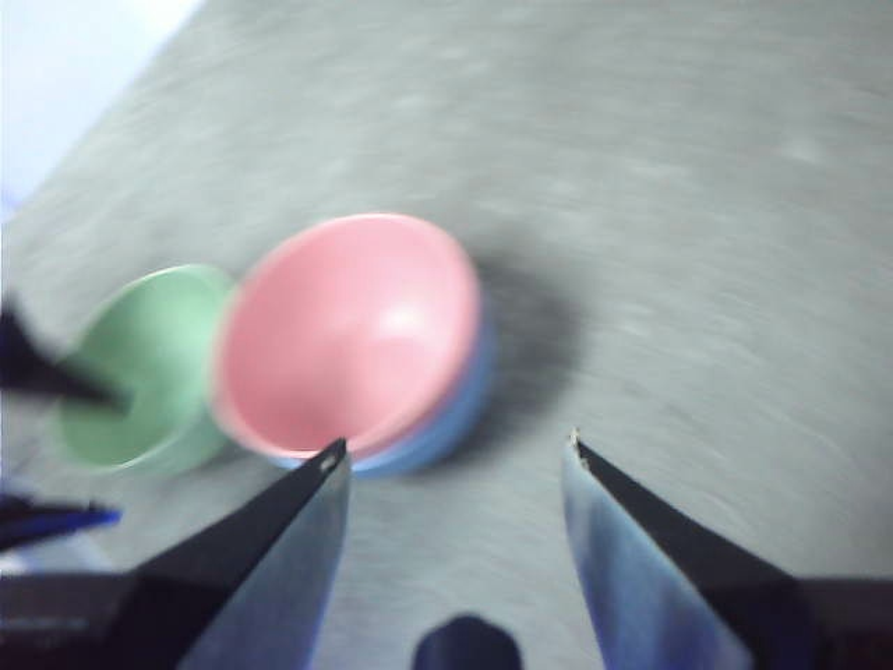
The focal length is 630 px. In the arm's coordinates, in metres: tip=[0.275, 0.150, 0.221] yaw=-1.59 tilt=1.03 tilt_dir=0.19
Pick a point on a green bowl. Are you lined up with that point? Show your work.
Green bowl: pixel (147, 342)
Spot straight below the gripper: (601, 640)
Error right in the picture ≈ -0.314 m
Error up in the picture ≈ 0.220 m
Picture right, in the arm's axes = (cos(yaw), sin(yaw)) = (cos(-1.59), sin(-1.59)) = (-0.019, -1.000)
Picture up, in the arm's axes = (-sin(yaw), cos(yaw)) = (1.000, -0.019)
Move = error right × picture right + error up × picture up = -0.314 × (-0.019, -1.000) + 0.220 × (1.000, -0.019) = (0.226, 0.310) m
Target = tip + move = (0.275, 0.150) + (0.226, 0.310) = (0.501, 0.460) m
Length of the move = √(0.226² + 0.310²) = 0.384 m
Lined up (within 0.02 m)? 0.384 ≥ 0.02, so no
